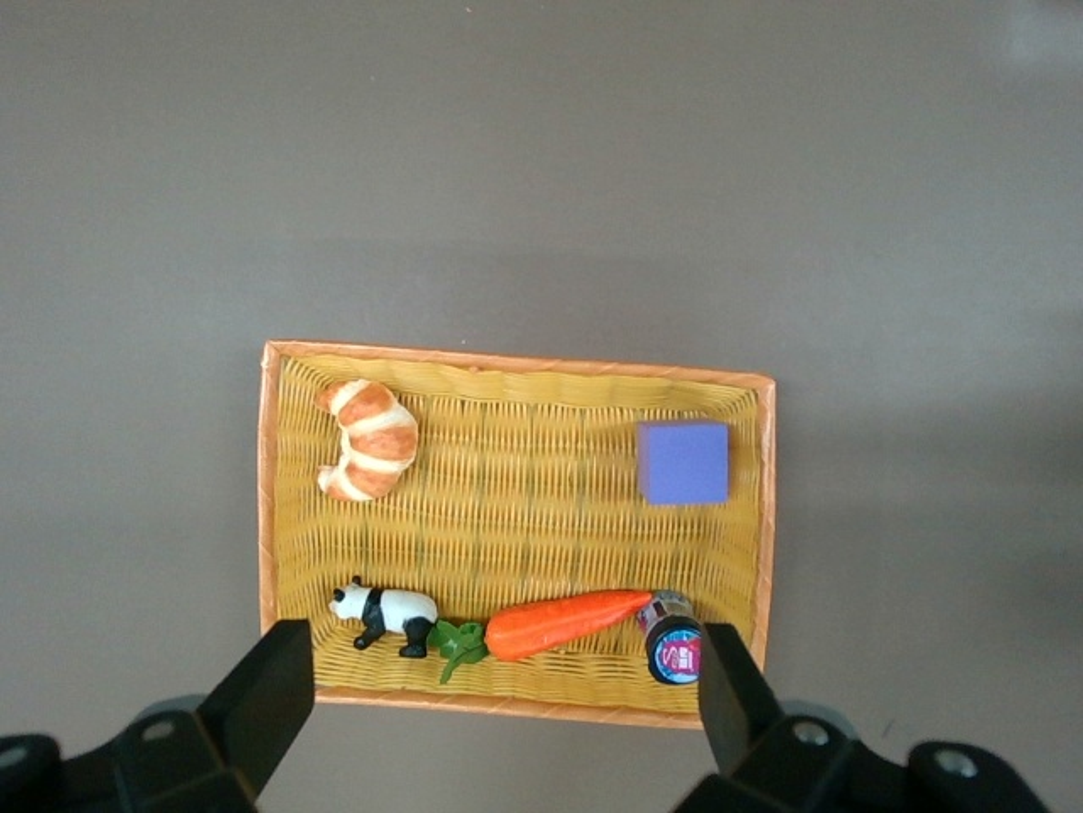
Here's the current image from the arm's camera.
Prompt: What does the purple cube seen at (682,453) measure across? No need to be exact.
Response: 7 centimetres

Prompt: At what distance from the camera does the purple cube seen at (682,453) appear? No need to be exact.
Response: 50 centimetres

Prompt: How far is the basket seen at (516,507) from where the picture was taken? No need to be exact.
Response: 56 centimetres

